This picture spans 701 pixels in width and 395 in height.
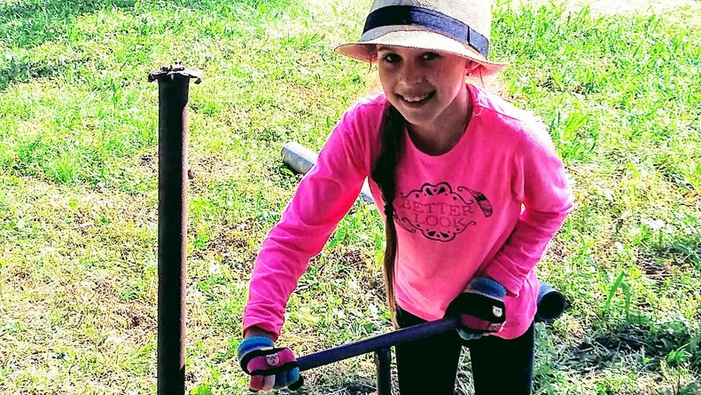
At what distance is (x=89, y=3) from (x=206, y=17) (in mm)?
1137

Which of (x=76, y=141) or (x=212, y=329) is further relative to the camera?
(x=76, y=141)

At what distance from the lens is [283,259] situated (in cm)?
209

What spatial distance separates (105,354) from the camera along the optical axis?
12.3 feet

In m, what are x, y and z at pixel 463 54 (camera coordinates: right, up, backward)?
(0.21, 0.27, -2.02)

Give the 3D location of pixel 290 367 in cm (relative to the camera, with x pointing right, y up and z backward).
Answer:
(-11, -30, -182)

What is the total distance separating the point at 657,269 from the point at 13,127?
3489mm

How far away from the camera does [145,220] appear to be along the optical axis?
4.80 meters

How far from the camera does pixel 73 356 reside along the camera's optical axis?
3.72 meters

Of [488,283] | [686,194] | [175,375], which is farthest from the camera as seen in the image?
[686,194]

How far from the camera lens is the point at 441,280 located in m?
2.36

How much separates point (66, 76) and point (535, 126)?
16.2 feet

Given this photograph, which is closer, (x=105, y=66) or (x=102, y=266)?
(x=102, y=266)

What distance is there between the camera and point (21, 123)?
19.1 ft

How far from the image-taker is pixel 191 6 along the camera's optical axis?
828cm

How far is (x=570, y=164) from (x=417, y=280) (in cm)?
313

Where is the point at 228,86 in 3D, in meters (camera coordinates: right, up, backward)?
(-0.76, 0.69, -6.42)

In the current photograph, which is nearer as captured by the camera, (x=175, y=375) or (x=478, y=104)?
(x=175, y=375)

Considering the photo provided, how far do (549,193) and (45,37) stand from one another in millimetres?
5885

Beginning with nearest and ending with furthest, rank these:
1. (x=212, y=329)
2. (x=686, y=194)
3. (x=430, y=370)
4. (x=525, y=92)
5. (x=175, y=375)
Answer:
(x=175, y=375) → (x=430, y=370) → (x=212, y=329) → (x=686, y=194) → (x=525, y=92)

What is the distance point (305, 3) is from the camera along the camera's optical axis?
8.64 meters

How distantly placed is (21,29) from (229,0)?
5.90 ft

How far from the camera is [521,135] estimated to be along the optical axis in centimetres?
218
